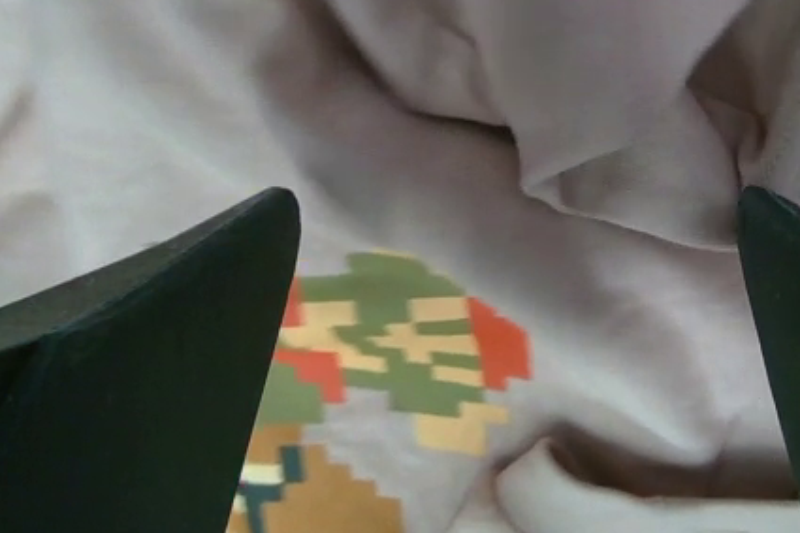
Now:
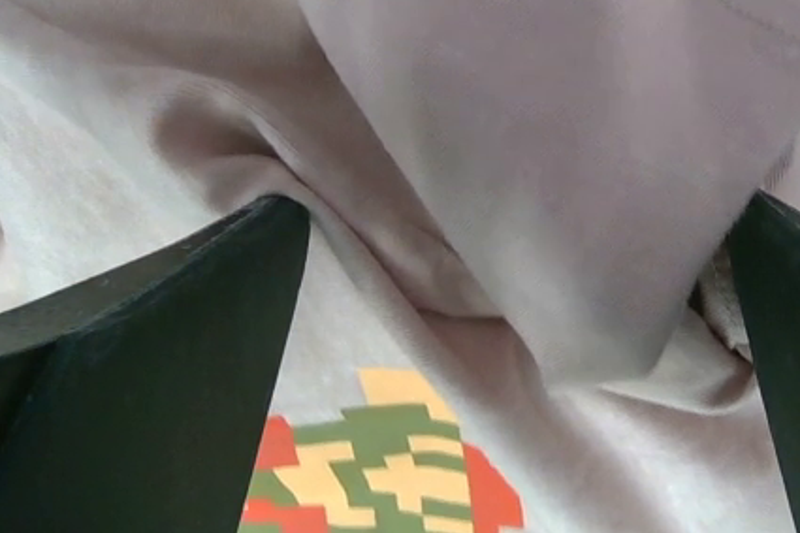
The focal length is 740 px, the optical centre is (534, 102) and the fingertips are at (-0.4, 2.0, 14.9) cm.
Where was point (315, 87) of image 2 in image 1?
out of view
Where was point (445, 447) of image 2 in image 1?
[451, 314]
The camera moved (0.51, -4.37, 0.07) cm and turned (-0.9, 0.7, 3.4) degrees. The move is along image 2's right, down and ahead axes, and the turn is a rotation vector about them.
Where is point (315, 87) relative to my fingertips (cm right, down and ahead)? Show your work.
Same point in image 1: out of view, so can't triangulate
Depth by eye ≈ 14.6 cm
Right of the camera = (x - centre x) × depth / focal length = (315 - 534) × 14.6 / 740 = -4.3 cm
Down from the camera = (y - centre y) × depth / focal length = (87 - 102) × 14.6 / 740 = -0.3 cm
Offset = (right, down, depth) - fingertips = (-4.3, -0.3, 14.6) - (-0.4, 2.0, 14.9) = (-3.9, -2.3, -0.3) cm
Between the fingers? no
